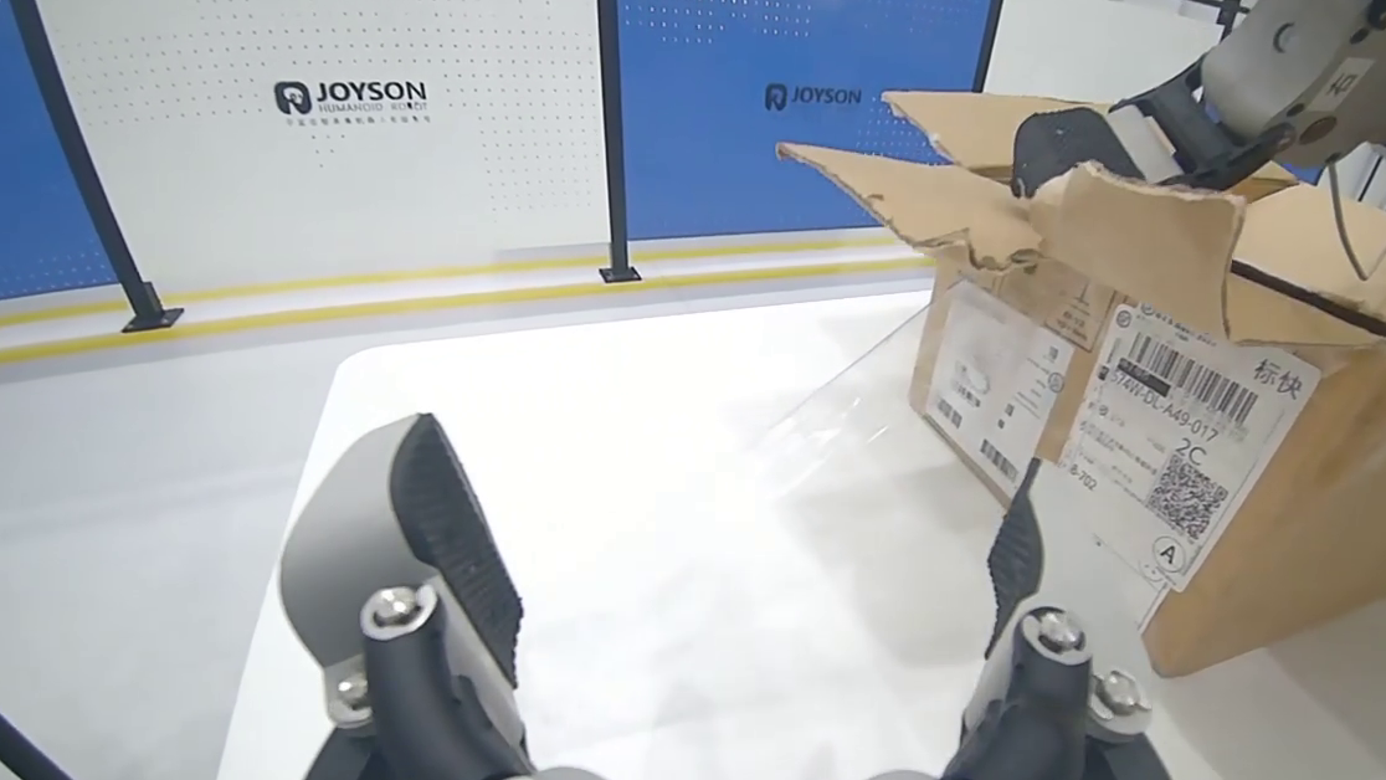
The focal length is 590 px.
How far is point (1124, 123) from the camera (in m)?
0.203
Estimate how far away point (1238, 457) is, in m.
0.207
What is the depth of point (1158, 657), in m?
0.246
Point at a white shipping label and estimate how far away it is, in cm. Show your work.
Location: (1181, 420)
Endpoints: (1077, 417), (1254, 480)
Size in the image = sqrt((1254 - 1077)^2 + (480 - 417)^2) = 188 px
Real size: about 7.8 cm
Distance from the camera = focal length * real size / size in the image = 590 * 7.8 / 188 = 24.5 cm
